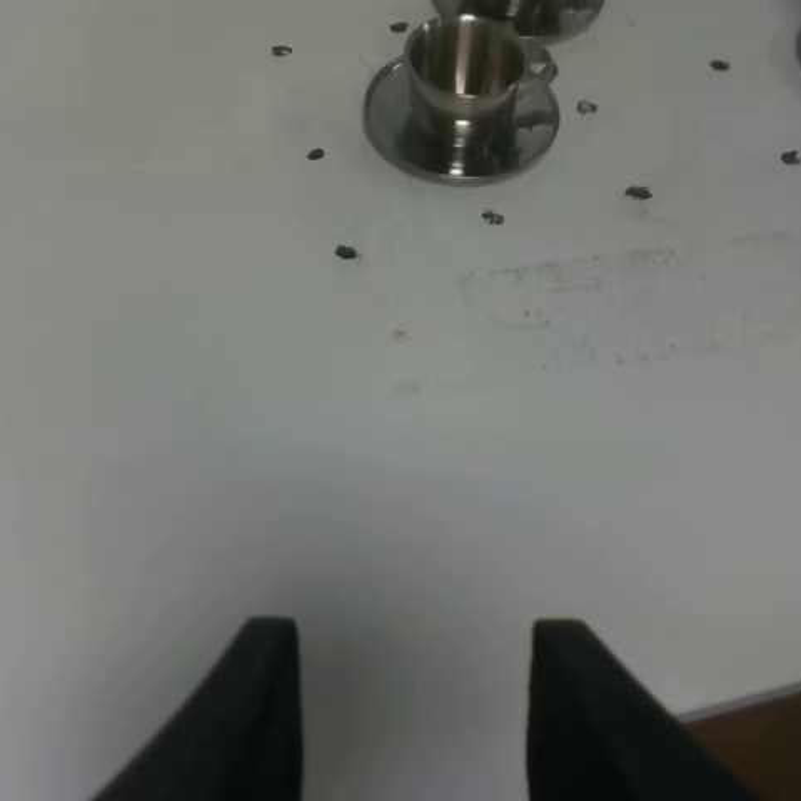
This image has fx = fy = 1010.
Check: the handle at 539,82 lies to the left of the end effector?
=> no
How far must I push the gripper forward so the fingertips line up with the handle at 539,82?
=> 0.405 metres
